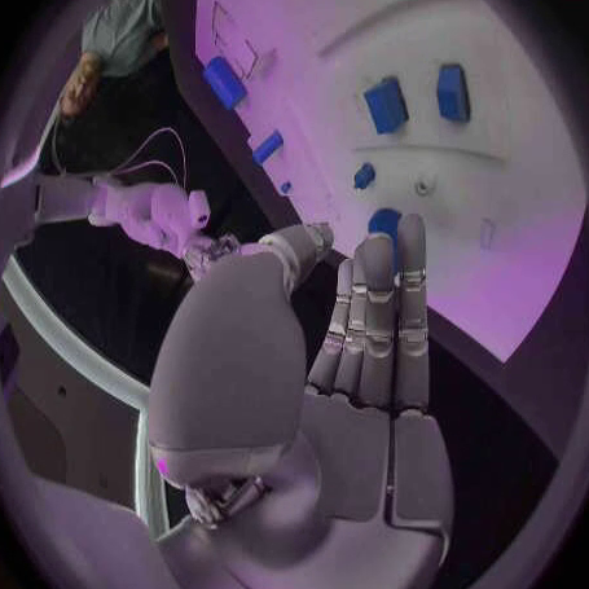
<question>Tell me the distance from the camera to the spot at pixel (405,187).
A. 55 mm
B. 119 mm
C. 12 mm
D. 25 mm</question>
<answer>B. 119 mm</answer>
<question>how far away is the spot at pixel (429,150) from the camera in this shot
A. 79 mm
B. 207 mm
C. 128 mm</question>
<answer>A. 79 mm</answer>
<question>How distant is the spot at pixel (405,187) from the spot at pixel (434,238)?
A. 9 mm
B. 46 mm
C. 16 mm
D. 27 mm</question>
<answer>B. 46 mm</answer>
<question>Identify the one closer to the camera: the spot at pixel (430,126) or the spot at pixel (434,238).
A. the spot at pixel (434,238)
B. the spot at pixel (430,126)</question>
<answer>B. the spot at pixel (430,126)</answer>
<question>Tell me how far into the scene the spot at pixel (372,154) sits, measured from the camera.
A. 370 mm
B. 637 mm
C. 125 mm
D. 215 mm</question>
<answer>C. 125 mm</answer>
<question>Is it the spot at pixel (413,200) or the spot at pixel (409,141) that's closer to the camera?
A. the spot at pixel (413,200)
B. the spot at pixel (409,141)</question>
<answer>B. the spot at pixel (409,141)</answer>
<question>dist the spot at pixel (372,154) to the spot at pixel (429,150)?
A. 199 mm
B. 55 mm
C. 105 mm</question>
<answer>B. 55 mm</answer>
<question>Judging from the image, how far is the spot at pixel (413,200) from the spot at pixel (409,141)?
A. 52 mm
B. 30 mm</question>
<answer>A. 52 mm</answer>
